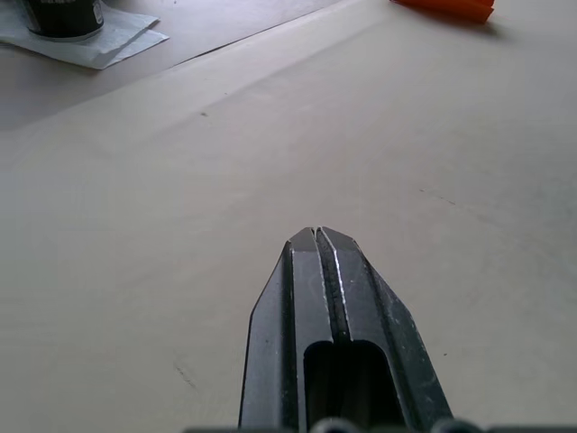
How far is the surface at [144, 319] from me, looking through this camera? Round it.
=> About 13 centimeters
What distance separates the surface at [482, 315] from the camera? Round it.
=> About 15 centimeters
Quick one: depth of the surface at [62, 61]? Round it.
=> About 25 centimeters
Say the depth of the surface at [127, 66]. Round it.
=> About 26 centimeters
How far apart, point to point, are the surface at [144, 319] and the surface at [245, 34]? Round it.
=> About 27 centimeters
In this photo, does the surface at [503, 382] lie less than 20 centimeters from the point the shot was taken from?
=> Yep
